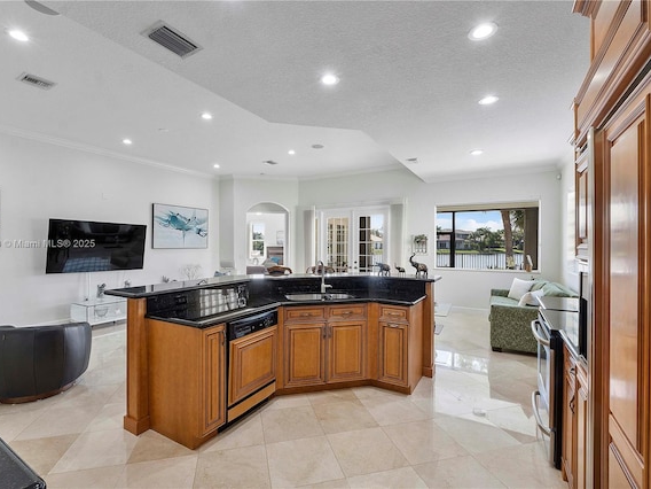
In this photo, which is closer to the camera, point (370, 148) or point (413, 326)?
point (413, 326)

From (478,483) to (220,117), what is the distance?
178 inches

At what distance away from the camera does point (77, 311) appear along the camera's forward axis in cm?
513

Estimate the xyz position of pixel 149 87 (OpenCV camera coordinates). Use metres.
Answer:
(-1.88, -1.67, 3.46)

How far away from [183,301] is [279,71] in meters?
2.01

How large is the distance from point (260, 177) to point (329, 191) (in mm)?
1717

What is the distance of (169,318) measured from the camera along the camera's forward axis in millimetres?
2398

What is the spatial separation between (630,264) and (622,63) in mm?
569

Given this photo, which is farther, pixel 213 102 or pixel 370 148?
pixel 370 148

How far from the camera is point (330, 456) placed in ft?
7.31

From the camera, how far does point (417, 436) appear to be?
8.12 feet

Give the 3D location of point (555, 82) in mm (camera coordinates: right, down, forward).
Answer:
(1917, -1355, 2823)

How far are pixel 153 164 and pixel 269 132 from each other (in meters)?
3.04

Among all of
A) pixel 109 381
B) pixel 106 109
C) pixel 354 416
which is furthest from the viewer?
pixel 106 109

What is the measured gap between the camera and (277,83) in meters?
2.74

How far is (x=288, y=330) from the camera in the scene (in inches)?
121

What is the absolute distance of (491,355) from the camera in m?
4.35

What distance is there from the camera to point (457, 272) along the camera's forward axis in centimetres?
706

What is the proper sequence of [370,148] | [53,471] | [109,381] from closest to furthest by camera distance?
[53,471], [109,381], [370,148]

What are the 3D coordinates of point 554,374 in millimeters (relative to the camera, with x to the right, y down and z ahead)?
(1393, 794, 2062)

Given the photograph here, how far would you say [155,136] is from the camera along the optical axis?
16.6 ft

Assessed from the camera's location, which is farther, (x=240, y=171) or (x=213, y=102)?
(x=240, y=171)

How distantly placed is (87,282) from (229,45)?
5146mm
